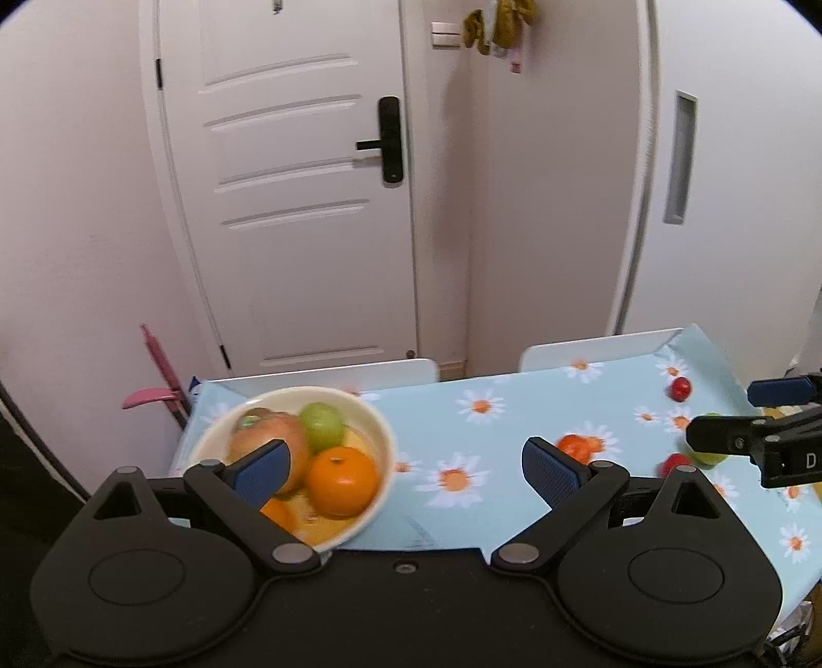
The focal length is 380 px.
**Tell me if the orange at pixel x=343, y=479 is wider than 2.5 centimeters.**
yes

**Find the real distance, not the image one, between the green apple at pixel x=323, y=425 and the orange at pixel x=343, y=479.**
roughly 6.8 centimeters

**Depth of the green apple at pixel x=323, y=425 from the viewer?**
roughly 34.1 centimeters

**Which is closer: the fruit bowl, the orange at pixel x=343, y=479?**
the orange

